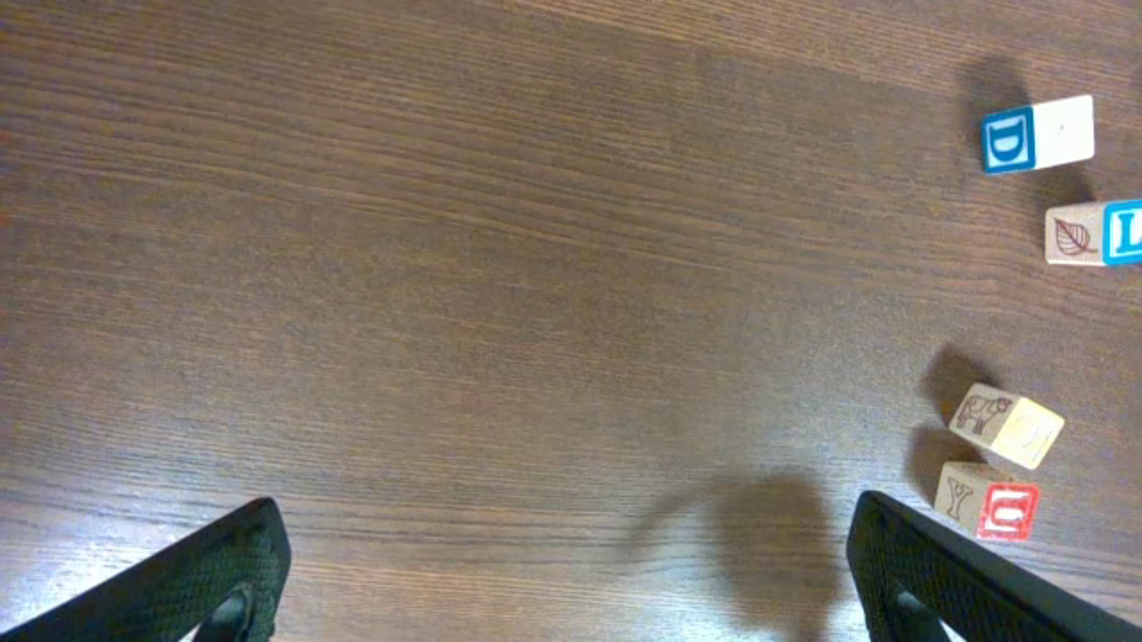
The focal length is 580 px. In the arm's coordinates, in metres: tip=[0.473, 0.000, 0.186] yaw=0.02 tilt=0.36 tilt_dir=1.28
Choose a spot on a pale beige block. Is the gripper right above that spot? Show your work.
Pale beige block: pixel (1073, 246)
Going straight down, the gripper lands at: (525, 345)
Gap right in the image ≈ 0.282 m
Gap up in the image ≈ 0.052 m
Image right, in the arm's axes = (cos(yaw), sin(yaw)) = (cos(0.02), sin(0.02)) = (1.000, 0.020)
Image up, in the arm's axes = (-sin(yaw), cos(yaw)) = (-0.020, 1.000)
Move = gap right × image right + gap up × image up = 0.282 × (1.000, 0.020) + 0.052 × (-0.020, 1.000) = (0.281, 0.058) m
New position = tip + move = (0.473, 0.000) + (0.281, 0.058) = (0.754, 0.058) m
Distance to move = √(0.281² + 0.058²) = 0.287 m
Lined up (within 0.02 m)? 0.287 ≥ 0.02, so no
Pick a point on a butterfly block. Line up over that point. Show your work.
Butterfly block: pixel (985, 500)
Going straight down, the gripper lands at: (525, 345)
Gap right in the image ≈ 0.235 m
Gap up in the image ≈ -0.079 m
Image right, in the arm's axes = (cos(yaw), sin(yaw)) = (cos(0.02), sin(0.02)) = (1.000, 0.020)
Image up, in the arm's axes = (-sin(yaw), cos(yaw)) = (-0.020, 1.000)
Move = gap right × image right + gap up × image up = 0.235 × (1.000, 0.020) + (-0.079) × (-0.020, 1.000) = (0.237, -0.074) m
New position = tip + move = (0.473, 0.000) + (0.237, -0.074) = (0.710, -0.074) m
Distance to move = √(0.237² + (-0.074)²) = 0.248 m
Lined up before the move (within 0.02 m)? 0.248 ≥ 0.02, so no
